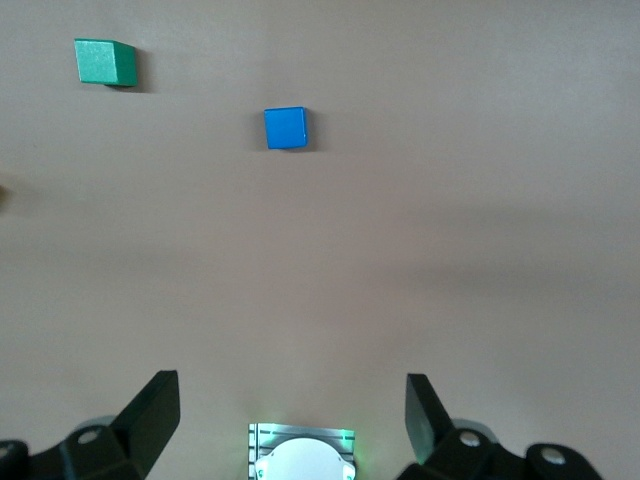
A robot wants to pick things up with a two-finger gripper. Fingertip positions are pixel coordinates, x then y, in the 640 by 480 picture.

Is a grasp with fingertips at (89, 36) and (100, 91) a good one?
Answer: Yes

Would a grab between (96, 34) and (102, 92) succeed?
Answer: Yes

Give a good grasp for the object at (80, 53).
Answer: [[108, 26], [116, 100]]

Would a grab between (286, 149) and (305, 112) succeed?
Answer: No

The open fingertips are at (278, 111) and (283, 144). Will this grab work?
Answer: No

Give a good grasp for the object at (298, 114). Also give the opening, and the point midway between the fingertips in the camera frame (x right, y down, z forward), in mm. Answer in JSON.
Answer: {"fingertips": [[261, 128], [315, 126]], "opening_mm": 74, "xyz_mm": [-46, -153, 520]}

